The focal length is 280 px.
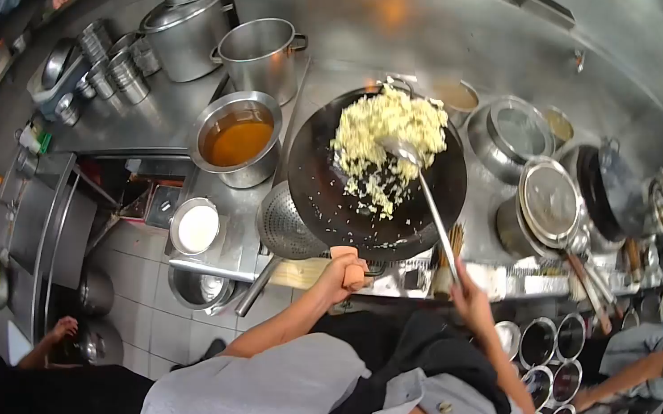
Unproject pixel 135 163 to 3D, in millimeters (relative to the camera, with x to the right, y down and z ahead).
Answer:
(-1259, -280, 1414)

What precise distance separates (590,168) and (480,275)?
78.4 centimetres

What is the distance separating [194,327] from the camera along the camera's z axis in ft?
4.626

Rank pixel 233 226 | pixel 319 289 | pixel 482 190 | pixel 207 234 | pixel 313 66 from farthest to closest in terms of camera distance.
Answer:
pixel 313 66 > pixel 482 190 > pixel 233 226 > pixel 207 234 > pixel 319 289

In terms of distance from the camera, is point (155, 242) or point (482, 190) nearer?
point (482, 190)

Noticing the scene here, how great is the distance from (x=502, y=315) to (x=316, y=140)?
93.3 centimetres

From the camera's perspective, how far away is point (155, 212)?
4.134 feet

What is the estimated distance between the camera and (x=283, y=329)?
1.471ft

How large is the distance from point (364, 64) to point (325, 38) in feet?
0.755

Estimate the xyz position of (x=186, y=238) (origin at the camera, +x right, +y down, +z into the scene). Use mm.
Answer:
(-423, 87, 720)

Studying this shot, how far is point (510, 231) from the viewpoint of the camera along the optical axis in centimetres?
75.8

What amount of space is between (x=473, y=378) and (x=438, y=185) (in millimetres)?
539

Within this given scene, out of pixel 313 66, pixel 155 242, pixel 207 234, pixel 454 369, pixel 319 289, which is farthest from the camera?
pixel 155 242

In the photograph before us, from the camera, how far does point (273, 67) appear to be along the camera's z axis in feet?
2.712

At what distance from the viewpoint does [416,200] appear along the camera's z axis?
706 millimetres

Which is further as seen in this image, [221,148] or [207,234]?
[221,148]

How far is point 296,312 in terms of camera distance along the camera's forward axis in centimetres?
47.9

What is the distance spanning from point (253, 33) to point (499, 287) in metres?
1.157

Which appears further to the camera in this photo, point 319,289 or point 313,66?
point 313,66

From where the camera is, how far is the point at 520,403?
30.0 centimetres

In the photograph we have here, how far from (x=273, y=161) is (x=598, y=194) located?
1268 millimetres

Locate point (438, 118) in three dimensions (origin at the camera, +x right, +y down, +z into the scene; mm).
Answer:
(258, -219, 612)

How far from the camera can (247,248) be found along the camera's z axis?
0.764 m
